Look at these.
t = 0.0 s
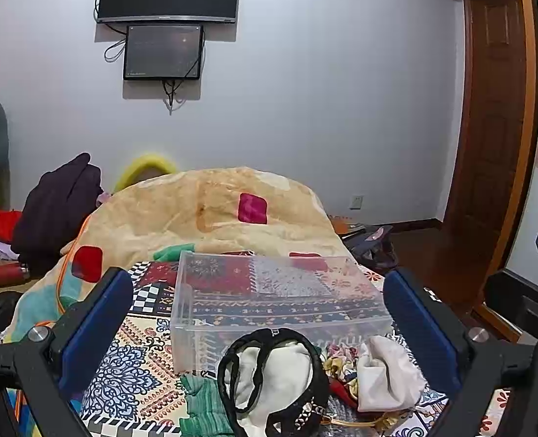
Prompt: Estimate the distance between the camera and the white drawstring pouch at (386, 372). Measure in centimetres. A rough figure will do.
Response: Around 26 cm

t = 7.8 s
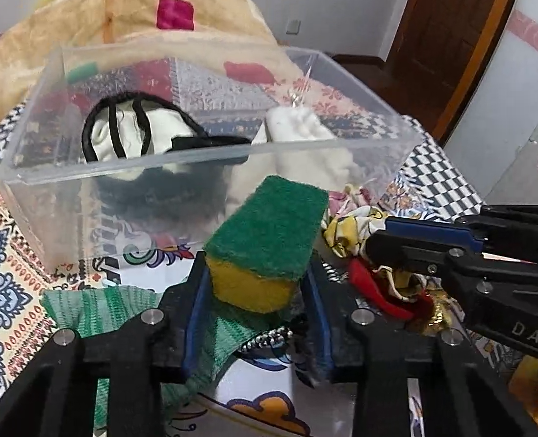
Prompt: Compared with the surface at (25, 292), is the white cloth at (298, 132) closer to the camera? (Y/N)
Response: N

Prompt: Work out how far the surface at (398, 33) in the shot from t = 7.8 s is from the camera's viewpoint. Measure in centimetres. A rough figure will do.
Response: Around 177 cm

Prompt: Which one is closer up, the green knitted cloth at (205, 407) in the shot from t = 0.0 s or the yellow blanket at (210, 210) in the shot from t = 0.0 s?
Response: The green knitted cloth

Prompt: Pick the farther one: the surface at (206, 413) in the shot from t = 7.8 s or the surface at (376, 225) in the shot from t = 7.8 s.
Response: The surface at (376, 225) in the shot from t = 7.8 s

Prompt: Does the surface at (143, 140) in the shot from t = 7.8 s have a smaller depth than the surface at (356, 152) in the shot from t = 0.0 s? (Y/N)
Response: Y

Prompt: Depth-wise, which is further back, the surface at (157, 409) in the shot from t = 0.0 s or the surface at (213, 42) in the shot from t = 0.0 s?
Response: The surface at (213, 42) in the shot from t = 0.0 s

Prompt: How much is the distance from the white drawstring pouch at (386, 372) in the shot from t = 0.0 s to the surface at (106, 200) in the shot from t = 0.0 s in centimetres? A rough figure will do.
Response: Around 88 cm

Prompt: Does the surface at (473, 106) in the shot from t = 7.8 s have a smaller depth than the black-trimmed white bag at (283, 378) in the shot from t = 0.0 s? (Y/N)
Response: N

